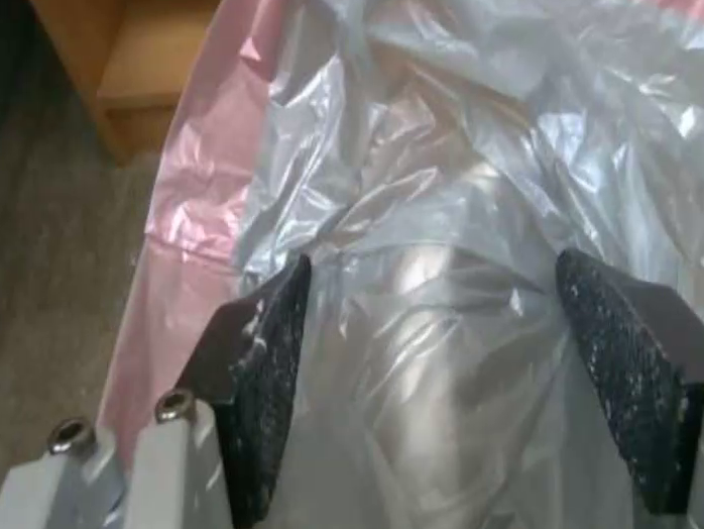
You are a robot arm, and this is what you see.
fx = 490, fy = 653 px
### How far away from the viewer does the spot at pixel (47, 367) sit?
About 17.0 inches

### How far does the camera sit from the spot at pixel (46, 352)?
About 17.3 inches

### What's the camera depth reading for the spot at pixel (83, 372)?
About 16.9 inches

### Distance of the spot at pixel (71, 304) from the lens?
About 18.0 inches

### Which is closest to the camera between the spot at pixel (102, 237) and the spot at pixel (46, 48)?
The spot at pixel (102, 237)

### what is distance between the spot at pixel (47, 367) and the spot at pixel (46, 352)
About 0.5 inches

### Depth reading at the spot at pixel (28, 37)?
About 22.8 inches

